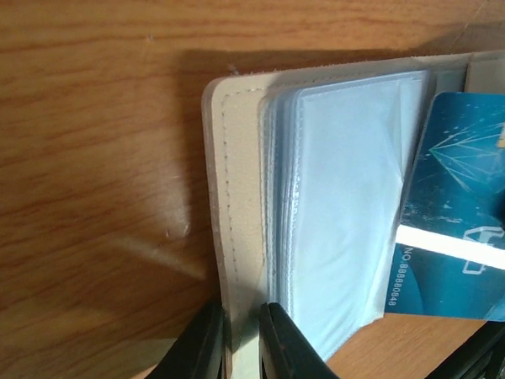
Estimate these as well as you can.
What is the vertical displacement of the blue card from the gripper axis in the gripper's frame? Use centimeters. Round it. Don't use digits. up by three centimetres
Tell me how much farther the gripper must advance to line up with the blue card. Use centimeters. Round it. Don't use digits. three centimetres
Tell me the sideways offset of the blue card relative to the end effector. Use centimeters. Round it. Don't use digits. right by seven centimetres
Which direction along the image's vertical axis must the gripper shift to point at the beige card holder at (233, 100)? up
